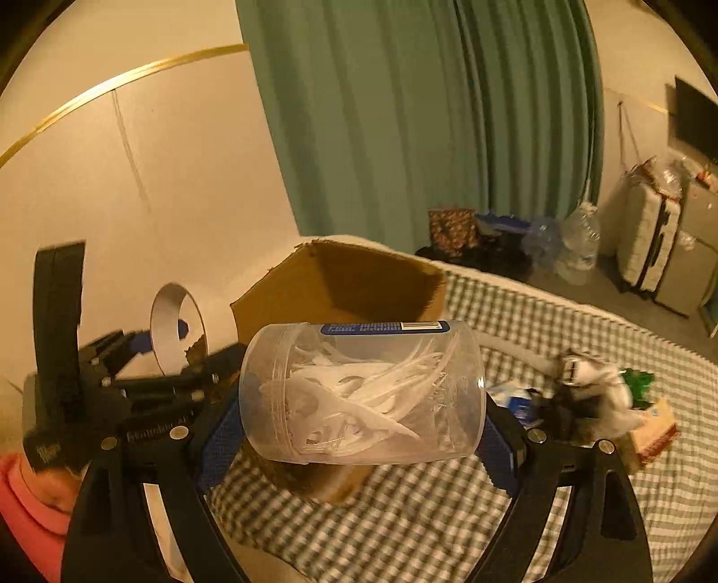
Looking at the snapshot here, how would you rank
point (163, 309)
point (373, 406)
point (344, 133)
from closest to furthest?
point (373, 406), point (163, 309), point (344, 133)

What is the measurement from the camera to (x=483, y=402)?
0.270ft

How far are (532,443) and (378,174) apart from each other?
1018 mm

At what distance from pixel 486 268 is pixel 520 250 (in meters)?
0.268

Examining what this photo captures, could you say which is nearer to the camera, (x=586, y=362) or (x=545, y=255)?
(x=586, y=362)

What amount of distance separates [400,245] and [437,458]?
45.90 inches

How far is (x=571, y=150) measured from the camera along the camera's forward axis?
115.6cm

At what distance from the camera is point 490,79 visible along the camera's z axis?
3.912 feet

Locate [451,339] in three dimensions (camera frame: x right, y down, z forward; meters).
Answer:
(0.032, 0.014, 0.094)

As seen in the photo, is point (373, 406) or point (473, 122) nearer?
point (373, 406)

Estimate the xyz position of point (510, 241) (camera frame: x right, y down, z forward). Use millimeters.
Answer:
(912, -349, 1486)

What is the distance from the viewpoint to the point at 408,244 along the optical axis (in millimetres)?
1248

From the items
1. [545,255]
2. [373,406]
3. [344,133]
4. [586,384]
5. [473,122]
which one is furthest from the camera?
[473,122]

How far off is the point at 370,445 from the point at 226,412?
50 mm

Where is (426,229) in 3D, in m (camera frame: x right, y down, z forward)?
(0.347, -0.367, 1.405)

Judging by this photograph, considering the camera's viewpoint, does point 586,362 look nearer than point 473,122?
Yes

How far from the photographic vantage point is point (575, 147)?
1129 mm

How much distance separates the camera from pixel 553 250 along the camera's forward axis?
47.12 inches

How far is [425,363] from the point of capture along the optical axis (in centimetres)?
8.9

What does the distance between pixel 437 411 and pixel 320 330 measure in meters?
0.050

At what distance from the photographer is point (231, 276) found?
59.3 cm

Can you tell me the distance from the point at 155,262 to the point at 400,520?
0.585 metres

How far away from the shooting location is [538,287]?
121.2cm
